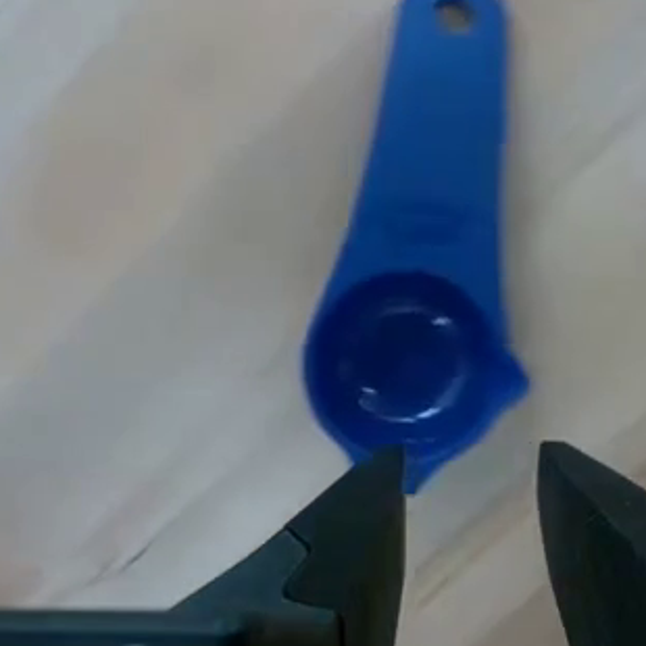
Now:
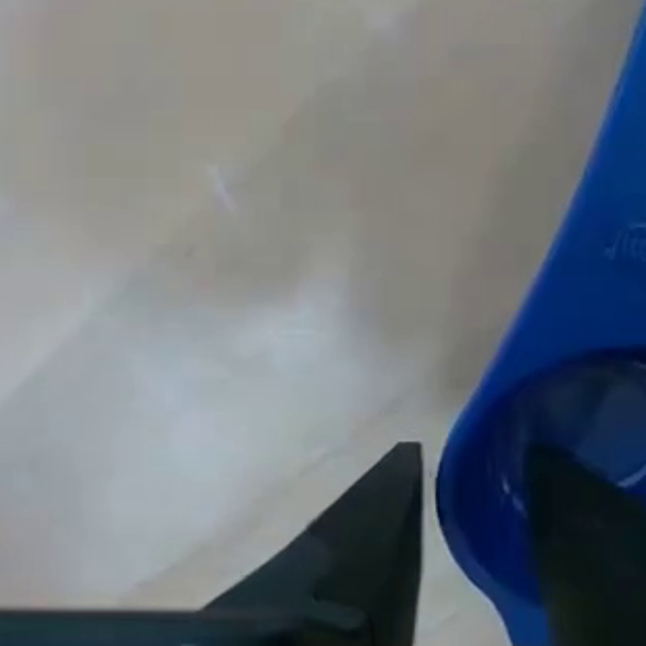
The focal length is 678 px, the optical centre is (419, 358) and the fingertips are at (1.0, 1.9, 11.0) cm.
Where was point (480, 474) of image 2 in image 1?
[331, 369]
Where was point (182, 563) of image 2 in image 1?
[139, 496]
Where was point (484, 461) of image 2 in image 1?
[333, 361]
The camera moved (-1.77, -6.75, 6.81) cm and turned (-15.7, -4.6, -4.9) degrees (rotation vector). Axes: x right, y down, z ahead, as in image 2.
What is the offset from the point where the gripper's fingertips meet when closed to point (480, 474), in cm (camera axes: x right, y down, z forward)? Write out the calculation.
Same point in image 1: (331, 369)
Lens distortion: small
Without the rotation = (331, 369) rotated by (15.7, 4.6, 4.9) degrees = (392, 174)
Shift in y = 174 - 474 = -300 px
Pixels from centre = 174 - 358 = -184 px
Depth = (focal length × move down - pixels from centre × move ahead) / shift = (678 × (-6.75) - (-184) × 6.81) / (-300) = (-4576.5 - (-1253.04)) / (-300) = -3323.46 / (-300) = 11.1 cm
Right of the camera = (x - centre x) × depth / focal length = (480 - 419) × 11.1 / 678 = 1.0 cm
Down from the camera = (y - centre y) × depth / focal length = (474 - 358) × 11.1 / 678 = 1.9 cm
Offset = (right, down, depth) - fingertips = (1.0, 1.9, 11.1) - (1.0, 1.9, 11.0) = (0.0, 0.0, 0.1) cm
Would closing now pinch that exact spot? yes
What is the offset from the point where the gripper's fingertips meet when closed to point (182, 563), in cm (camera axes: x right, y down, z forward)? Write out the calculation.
Same point in image 1: (139, 496)
Lens distortion: small
Without the rotation = (139, 496) rotated by (15.7, 4.6, 4.9) degrees = (202, 286)
Shift in y = 286 - 563 = -277 px
Pixels from centre = 286 - 358 = -72 px
Depth = (focal length × move down - pixels from centre × move ahead) / shift = (678 × (-6.75) - (-72) × 6.81) / (-277) = (-4576.5 - (-490.32)) / (-277) = -4086.18 / (-277) = 14.8 cm
Right of the camera = (x - centre x) × depth / focal length = (182 - 419) × 14.8 / 678 = -5.2 cm
Down from the camera = (y - centre y) × depth / focal length = (563 - 358) × 14.8 / 678 = 4.5 cm
Offset = (right, down, depth) - fingertips = (-5.2, 4.5, 14.8) - (1.0, 1.9, 11.0) = (-6.2, 2.6, 3.8) cm
Would closing now pinch that exact spot? no
